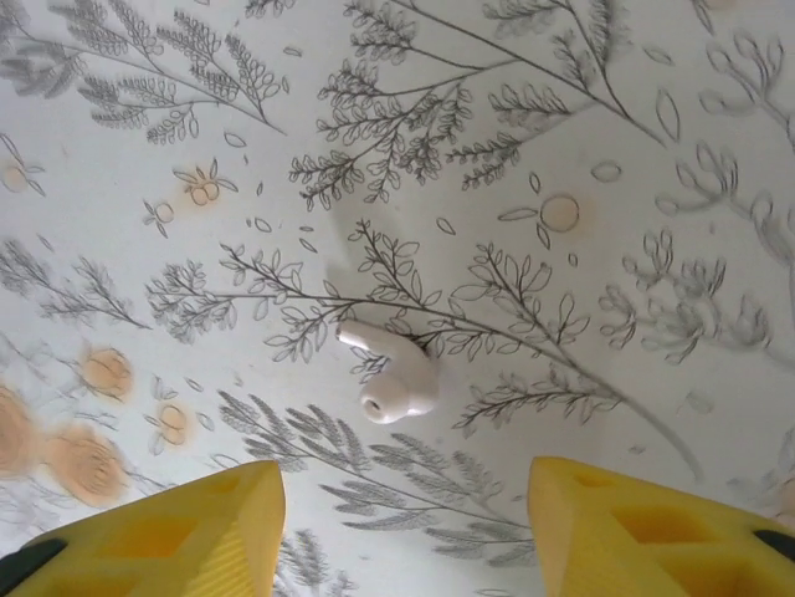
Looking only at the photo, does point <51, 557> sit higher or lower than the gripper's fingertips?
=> lower
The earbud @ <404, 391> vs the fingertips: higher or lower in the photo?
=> higher
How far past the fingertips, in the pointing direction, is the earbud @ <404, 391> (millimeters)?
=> ~35 mm
